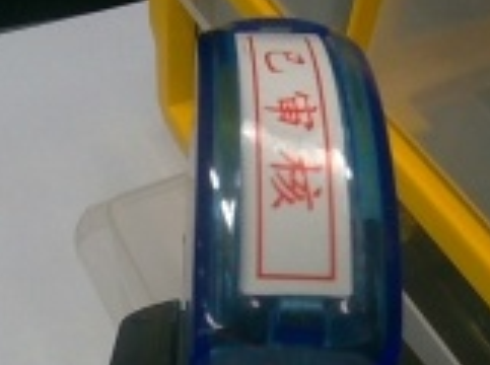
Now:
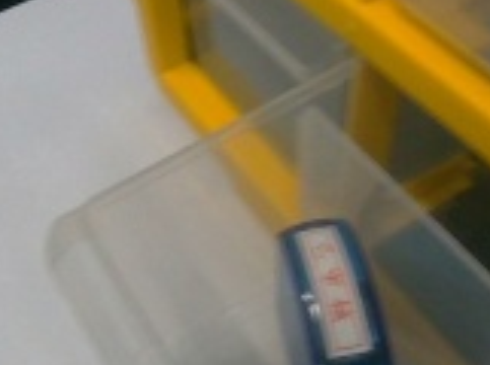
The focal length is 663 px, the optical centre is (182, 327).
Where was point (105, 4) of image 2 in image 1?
[124, 37]
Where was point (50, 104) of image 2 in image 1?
[65, 116]
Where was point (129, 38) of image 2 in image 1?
[142, 70]
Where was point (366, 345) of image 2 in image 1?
moved
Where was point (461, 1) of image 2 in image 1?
[410, 98]
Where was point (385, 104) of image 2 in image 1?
hidden
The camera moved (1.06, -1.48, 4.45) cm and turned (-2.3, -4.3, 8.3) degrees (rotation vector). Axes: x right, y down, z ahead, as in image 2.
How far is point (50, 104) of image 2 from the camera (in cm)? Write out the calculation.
In image 1: (65, 116)
Lens distortion: small
With the camera's turn undone = (65, 116) rotated by (2.3, 4.3, -8.3) degrees = (83, 105)
Parallax in x = 83 - 50 = 33 px
Pixels from centre = 83 - 182 = -99 px
Depth = (focal length × move right - pixels from centre × move ahead) / parallax = (663 × 1.06 - (-99) × 4.45) / 33 = (702.78 - (-440.55)) / 33 = 1143.33 / 33 = 34.6 cm
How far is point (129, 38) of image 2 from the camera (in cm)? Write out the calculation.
In image 1: (142, 70)
Lens distortion: small
With the camera's turn undone = (142, 70) rotated by (2.3, 4.3, -8.3) degrees = (152, 45)
Parallax in x = 152 - 129 = 23 px
Pixels from centre = 152 - 182 = -30 px
Depth = (focal length × move right - pixels from centre × move ahead) / parallax = (663 × 1.06 - (-30) × 4.45) / 23 = (702.78 - (-133.5)) / 23 = 836.28 / 23 = 36.4 cm
